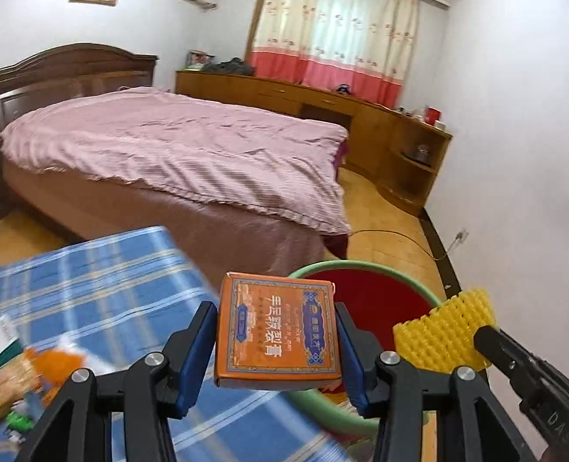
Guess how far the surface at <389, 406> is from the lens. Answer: 2.2 inches
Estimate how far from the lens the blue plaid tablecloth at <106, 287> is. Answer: 10.6 inches
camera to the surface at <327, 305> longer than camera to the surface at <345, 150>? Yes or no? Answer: no
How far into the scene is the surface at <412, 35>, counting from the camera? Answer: 87.9 inches
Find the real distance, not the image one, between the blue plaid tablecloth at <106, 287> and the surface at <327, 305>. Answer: 11.4 inches
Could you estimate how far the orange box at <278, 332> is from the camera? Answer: 3.8 inches
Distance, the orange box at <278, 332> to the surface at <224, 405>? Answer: 6.3 inches
